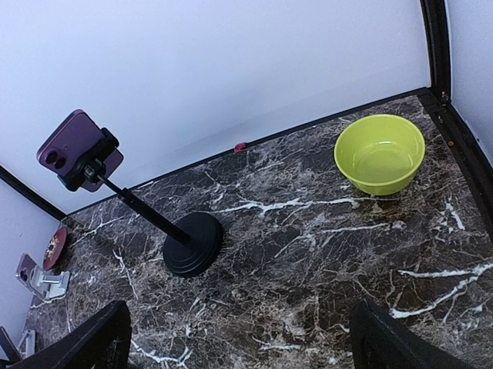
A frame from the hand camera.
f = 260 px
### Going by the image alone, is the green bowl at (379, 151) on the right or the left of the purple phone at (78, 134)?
Right

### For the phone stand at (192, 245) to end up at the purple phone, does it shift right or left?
Left

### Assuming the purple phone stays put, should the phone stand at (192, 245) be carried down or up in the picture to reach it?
Up

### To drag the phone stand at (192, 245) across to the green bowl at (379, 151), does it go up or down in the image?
Up

